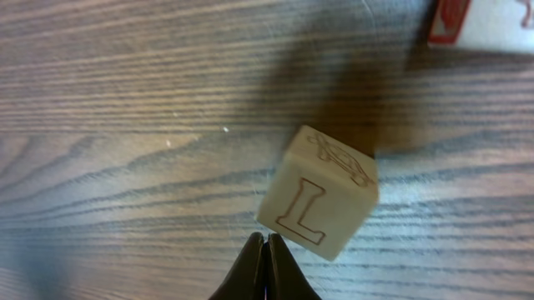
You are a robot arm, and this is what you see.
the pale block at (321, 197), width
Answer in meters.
Roughly 0.030 m

